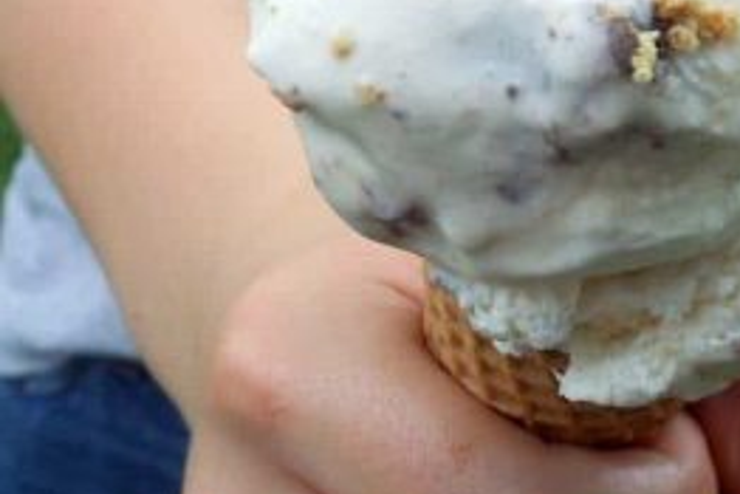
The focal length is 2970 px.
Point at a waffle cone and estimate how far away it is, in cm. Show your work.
Location: (529, 382)
Opposite edges: (425, 326), (639, 438)
Size in the image = sqrt((639 - 425)^2 + (438 - 326)^2) = 242 px
Actual size ≈ 3.1 cm
Depth = focal length * actual size / size in the image = 2970 * 3.1 / 242 = 38.0 cm
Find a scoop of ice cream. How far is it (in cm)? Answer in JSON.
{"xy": [597, 4], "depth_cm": 31.5}
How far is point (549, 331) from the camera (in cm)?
34.3
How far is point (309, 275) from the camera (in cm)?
40.1
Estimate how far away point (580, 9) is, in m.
0.315
